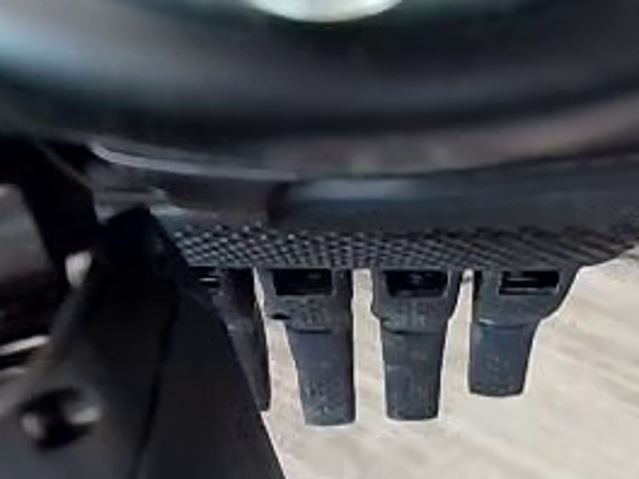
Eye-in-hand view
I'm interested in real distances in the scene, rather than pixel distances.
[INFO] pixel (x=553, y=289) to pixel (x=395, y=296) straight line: 1 inch
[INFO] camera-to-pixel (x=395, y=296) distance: 5 inches
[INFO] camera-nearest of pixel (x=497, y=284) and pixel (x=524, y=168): Pixel (x=524, y=168)
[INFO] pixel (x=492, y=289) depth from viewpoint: 5 inches
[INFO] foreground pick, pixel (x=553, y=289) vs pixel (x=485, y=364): Pixel (x=553, y=289)
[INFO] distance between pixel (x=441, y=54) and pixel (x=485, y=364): 5 inches
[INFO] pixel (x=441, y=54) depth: 2 inches
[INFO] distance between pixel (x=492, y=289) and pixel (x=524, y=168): 3 inches
